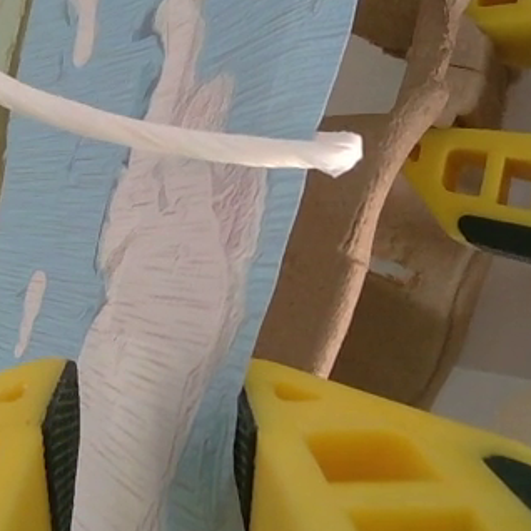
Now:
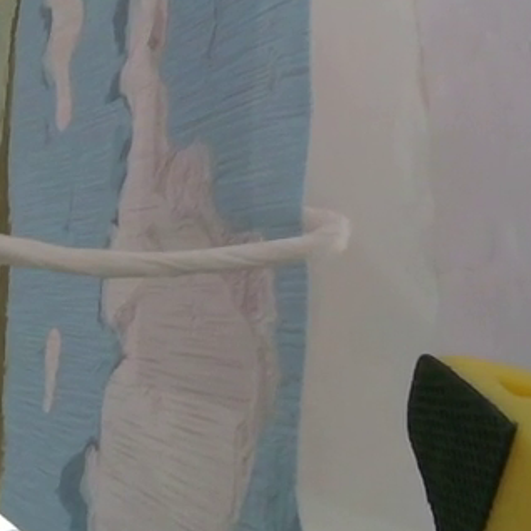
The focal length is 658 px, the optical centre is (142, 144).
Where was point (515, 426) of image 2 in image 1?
on the gripper
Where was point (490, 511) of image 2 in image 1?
on the gripper
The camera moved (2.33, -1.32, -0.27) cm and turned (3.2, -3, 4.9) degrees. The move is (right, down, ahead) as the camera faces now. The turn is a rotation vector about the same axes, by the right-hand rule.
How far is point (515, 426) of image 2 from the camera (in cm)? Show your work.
Match in image 1: it moves with the camera, so can't triangulate
Estimated depth ≈ 6.8 cm
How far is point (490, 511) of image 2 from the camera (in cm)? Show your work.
Match in image 1: it moves with the camera, so can't triangulate
Estimated depth ≈ 7.3 cm
